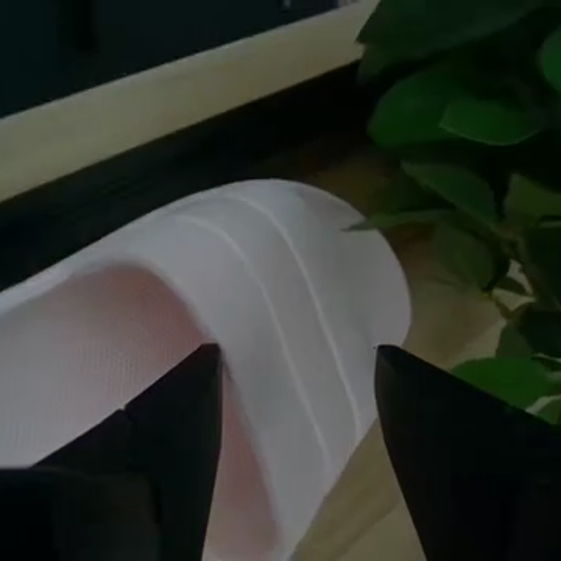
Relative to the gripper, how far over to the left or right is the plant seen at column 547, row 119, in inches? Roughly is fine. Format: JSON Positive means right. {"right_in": 2}
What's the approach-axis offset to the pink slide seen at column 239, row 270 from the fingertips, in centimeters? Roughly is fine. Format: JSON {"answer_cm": 3}
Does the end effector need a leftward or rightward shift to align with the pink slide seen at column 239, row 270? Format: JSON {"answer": "left"}
